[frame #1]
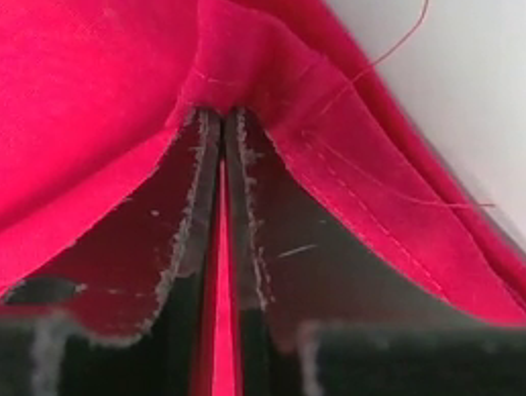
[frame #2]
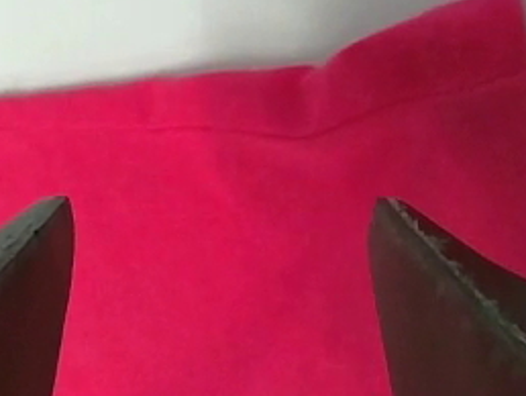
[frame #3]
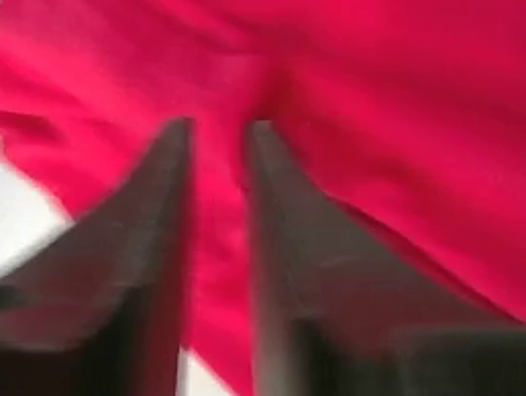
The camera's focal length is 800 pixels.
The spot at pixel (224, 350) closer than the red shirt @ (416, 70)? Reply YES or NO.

NO.

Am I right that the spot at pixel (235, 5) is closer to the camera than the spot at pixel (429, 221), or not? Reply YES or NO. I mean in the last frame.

NO.

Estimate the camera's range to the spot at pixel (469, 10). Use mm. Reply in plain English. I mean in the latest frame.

The spot at pixel (469, 10) sits 245 millimetres from the camera.

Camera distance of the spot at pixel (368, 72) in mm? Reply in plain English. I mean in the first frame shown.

The picture puts the spot at pixel (368, 72) at a depth of 168 millimetres.

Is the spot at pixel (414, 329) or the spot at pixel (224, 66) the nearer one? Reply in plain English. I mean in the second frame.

Looking at the spot at pixel (414, 329) and the spot at pixel (224, 66), what sits nearer the lens is the spot at pixel (414, 329).

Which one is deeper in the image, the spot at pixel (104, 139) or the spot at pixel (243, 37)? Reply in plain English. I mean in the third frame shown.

Between the spot at pixel (243, 37) and the spot at pixel (104, 139), the greater distance from the camera belongs to the spot at pixel (104, 139).

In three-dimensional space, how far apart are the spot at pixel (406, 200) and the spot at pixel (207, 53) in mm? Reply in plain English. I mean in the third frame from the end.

The distance of the spot at pixel (406, 200) from the spot at pixel (207, 53) is about 57 millimetres.

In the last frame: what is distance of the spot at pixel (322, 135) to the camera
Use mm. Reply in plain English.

Along the camera's viewing axis, the spot at pixel (322, 135) is 279 millimetres out.

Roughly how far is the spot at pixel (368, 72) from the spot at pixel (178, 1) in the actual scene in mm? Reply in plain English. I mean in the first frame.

The distance of the spot at pixel (368, 72) from the spot at pixel (178, 1) is about 45 millimetres.

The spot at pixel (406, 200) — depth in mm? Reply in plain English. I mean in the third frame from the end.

The depth of the spot at pixel (406, 200) is 181 millimetres.

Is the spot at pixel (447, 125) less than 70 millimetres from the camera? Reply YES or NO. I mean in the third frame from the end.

NO.

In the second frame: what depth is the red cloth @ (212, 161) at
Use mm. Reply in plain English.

Along the camera's viewing axis, the red cloth @ (212, 161) is 242 millimetres out.

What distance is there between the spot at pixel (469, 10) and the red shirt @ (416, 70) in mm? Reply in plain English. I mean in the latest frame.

Straight-line distance, the spot at pixel (469, 10) to the red shirt @ (416, 70): 26 millimetres.

